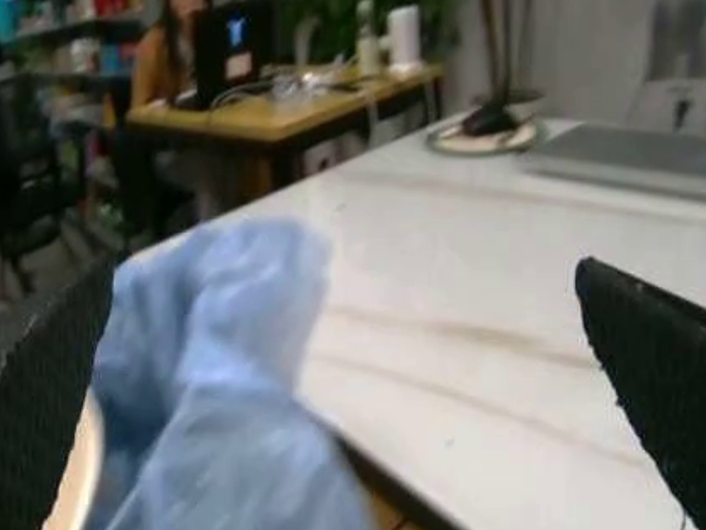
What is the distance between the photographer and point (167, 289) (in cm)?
27.1

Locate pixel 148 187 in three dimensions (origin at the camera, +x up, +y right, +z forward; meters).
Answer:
(0.252, -0.889, 2.306)

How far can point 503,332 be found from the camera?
536 mm

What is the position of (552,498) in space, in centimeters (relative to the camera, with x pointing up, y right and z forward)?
(-11.4, 12.8, 37.4)

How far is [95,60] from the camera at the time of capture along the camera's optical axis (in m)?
3.227

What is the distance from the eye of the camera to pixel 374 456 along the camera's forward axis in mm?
422

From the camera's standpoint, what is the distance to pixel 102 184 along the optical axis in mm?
3148

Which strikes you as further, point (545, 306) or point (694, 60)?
point (694, 60)

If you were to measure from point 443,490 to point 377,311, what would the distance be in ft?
0.731

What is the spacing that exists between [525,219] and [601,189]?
12.7 cm

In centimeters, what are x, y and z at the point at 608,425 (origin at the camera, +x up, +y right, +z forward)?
(-8.7, 18.4, 42.3)

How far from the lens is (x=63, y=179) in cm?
326.0

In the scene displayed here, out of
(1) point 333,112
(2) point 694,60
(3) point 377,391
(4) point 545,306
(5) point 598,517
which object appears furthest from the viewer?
(2) point 694,60

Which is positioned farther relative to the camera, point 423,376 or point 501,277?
point 501,277

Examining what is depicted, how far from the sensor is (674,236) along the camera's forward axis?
2.142 ft

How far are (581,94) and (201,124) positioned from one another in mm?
1905

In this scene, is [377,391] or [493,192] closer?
[377,391]

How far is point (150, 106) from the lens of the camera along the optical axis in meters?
2.216

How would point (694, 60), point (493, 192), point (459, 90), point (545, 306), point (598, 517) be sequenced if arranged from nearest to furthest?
1. point (598, 517)
2. point (545, 306)
3. point (493, 192)
4. point (694, 60)
5. point (459, 90)

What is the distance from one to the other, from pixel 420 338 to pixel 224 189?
1.860 metres

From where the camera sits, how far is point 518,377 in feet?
1.566

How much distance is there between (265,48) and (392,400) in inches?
67.62

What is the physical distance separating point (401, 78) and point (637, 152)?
43.53 inches
